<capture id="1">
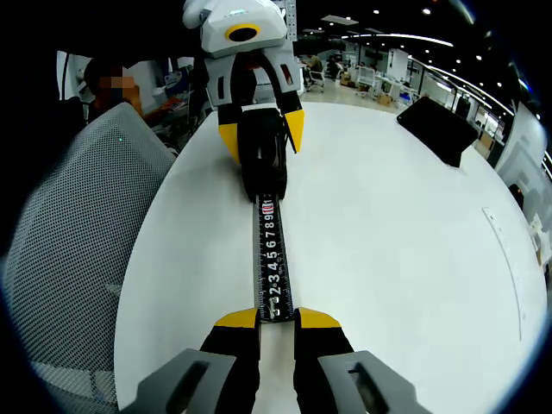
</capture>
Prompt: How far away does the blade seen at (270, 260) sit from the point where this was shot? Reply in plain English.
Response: The range from the camera to the blade seen at (270, 260) is 5.7 inches.

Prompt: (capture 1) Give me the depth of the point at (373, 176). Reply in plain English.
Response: The distance between the lens and the point at (373, 176) is 9.0 inches.

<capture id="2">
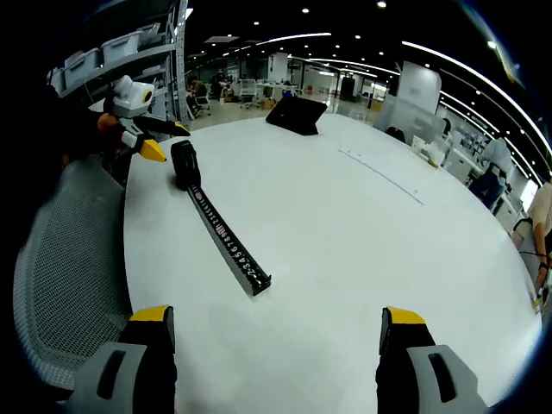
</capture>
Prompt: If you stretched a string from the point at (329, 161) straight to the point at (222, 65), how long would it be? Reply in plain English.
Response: The real-world distance between the point at (329, 161) and the point at (222, 65) is approximately 229.4 inches.

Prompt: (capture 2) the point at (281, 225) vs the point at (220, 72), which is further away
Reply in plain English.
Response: Of the point at (281, 225) and the point at (220, 72), the one with the larger depth is the point at (220, 72).

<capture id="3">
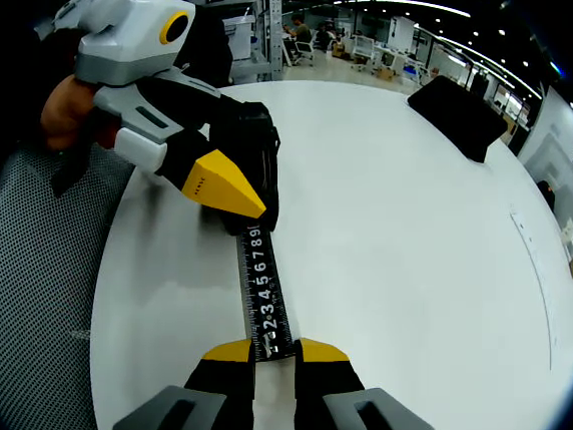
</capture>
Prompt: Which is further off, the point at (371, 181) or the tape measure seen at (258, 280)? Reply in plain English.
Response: As for the point at (371, 181) and the tape measure seen at (258, 280), the farther away is the point at (371, 181).

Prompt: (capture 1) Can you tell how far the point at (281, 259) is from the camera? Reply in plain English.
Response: The distance between the lens and the point at (281, 259) is 5.7 inches.

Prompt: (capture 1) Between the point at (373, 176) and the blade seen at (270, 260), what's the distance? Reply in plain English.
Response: Between the point at (373, 176) and the blade seen at (270, 260), the distance is 7.4 inches.

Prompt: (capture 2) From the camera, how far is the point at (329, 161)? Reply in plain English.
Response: The depth of the point at (329, 161) is 17.2 inches.

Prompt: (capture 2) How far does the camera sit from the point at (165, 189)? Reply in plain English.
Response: The depth of the point at (165, 189) is 12.9 inches.

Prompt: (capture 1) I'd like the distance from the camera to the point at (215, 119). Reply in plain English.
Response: Judging by eye, the point at (215, 119) is 15.6 inches from the camera.

